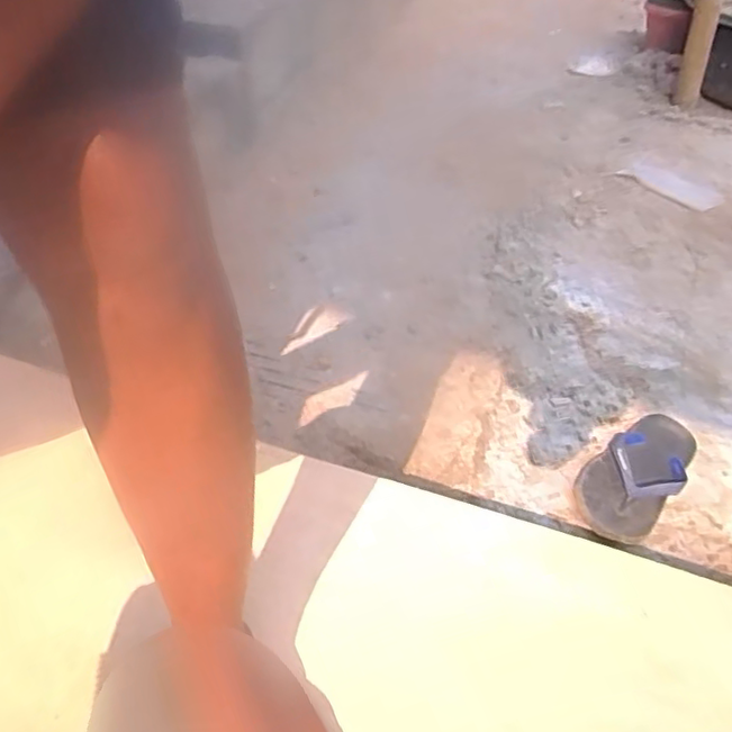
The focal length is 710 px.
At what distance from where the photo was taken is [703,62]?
2314 mm

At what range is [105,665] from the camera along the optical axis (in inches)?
25.96

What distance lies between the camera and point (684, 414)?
1.125 meters

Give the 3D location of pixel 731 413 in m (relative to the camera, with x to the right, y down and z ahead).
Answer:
(0.576, 0.075, 1.128)

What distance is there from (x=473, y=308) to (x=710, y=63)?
1.560m

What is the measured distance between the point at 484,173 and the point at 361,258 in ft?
2.157

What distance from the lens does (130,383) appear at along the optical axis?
1.380 feet

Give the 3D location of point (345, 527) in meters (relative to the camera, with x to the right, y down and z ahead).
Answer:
(-0.023, 0.188, 0.819)

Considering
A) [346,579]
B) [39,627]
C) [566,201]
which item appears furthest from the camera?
[566,201]

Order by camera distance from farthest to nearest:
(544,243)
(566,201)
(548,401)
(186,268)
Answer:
(566,201), (544,243), (548,401), (186,268)

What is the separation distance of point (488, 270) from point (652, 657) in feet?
2.900

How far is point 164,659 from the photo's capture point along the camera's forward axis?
2.166ft

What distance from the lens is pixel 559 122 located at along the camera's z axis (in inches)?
84.02

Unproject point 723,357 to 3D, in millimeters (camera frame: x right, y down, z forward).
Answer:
(629, -16, 1259)

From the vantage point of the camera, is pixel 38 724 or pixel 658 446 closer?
pixel 38 724

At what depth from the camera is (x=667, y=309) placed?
1.358 meters

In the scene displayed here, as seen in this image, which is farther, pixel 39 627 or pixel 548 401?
pixel 548 401

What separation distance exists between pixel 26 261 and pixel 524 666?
593 millimetres

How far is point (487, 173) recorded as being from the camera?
197.6 cm

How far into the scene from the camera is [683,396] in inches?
45.89

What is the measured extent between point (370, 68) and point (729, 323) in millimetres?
1731

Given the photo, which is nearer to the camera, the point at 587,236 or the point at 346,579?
the point at 346,579

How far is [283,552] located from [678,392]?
740 mm
